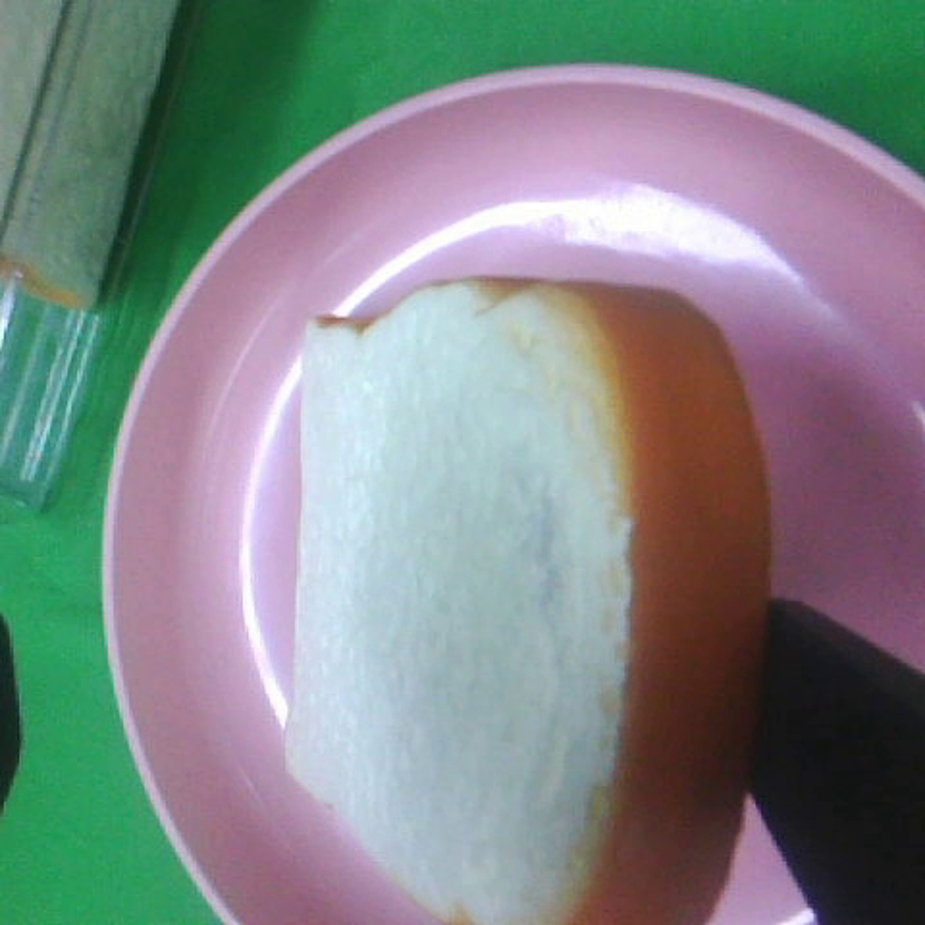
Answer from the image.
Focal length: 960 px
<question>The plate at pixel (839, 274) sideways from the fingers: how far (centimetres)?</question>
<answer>9.0cm to the right</answer>
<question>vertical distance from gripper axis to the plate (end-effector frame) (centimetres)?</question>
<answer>3.4cm up</answer>
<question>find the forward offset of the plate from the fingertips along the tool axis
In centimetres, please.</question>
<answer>7.8cm</answer>
